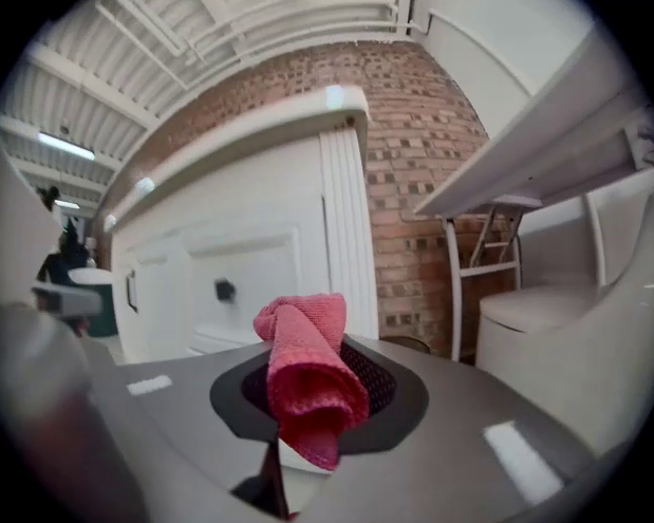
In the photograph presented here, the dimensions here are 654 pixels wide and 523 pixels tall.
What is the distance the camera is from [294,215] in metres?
0.196

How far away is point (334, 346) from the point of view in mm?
95

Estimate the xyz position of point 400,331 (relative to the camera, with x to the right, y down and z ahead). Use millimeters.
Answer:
(318, 301, 620)

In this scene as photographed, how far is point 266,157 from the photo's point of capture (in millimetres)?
205

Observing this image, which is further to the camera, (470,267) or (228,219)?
(470,267)

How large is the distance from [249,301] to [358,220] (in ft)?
0.604

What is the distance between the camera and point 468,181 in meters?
0.265

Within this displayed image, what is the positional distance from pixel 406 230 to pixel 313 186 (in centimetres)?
55.7

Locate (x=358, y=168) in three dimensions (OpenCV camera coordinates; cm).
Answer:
(4.0, -11.6, 18.1)

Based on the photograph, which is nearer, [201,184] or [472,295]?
[201,184]

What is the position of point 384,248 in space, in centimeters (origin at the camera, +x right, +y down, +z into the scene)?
(23.8, -5.3, 64.1)

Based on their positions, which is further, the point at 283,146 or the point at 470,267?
the point at 470,267

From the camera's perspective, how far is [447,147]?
570 millimetres

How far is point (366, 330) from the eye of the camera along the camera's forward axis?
17.8 centimetres

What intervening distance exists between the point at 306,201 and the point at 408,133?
0.807 metres

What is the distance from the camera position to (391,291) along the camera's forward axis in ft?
2.081

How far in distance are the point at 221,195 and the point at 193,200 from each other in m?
0.078

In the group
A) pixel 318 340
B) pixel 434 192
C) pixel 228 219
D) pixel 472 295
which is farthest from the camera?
pixel 472 295

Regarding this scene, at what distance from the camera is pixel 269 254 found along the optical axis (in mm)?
204

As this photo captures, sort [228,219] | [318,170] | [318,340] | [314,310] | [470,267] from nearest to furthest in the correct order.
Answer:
1. [318,340]
2. [314,310]
3. [318,170]
4. [228,219]
5. [470,267]

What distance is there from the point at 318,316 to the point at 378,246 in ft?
1.959

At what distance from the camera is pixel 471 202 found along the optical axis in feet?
1.126

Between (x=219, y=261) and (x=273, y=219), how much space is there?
0.374 feet
